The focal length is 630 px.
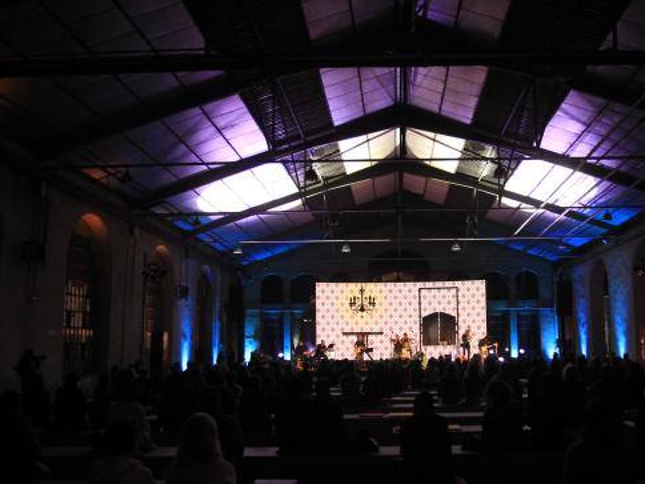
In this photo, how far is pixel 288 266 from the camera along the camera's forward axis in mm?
24265

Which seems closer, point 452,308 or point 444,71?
point 444,71

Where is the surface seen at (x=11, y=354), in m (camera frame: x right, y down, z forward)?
(-4.76, 1.74, 10.27)

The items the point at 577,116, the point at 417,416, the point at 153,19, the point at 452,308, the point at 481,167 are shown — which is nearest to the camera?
the point at 417,416

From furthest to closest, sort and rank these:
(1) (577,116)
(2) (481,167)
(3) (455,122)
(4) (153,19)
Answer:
(2) (481,167)
(3) (455,122)
(1) (577,116)
(4) (153,19)

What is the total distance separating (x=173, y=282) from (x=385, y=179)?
277 inches

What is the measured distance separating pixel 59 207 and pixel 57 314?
186 centimetres

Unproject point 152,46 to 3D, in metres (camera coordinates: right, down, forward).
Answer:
(-2.27, -2.64, 9.04)

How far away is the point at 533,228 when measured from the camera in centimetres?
2118

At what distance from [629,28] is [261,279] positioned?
17971 mm

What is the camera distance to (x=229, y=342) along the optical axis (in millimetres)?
21109

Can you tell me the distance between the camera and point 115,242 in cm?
1395

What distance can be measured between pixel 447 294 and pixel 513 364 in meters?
7.57

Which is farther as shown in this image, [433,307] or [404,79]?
[433,307]

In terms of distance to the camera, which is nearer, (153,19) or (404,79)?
(153,19)

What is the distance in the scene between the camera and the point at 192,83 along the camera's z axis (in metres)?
10.6

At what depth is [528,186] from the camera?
653 inches

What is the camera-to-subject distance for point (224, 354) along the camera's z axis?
825 inches

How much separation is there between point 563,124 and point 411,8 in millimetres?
5268

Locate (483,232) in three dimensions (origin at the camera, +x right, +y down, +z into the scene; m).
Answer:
(5.97, -0.36, 23.13)

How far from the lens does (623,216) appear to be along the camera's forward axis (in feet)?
53.2

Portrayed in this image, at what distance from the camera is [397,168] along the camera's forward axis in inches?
702

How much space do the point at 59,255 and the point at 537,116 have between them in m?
8.83
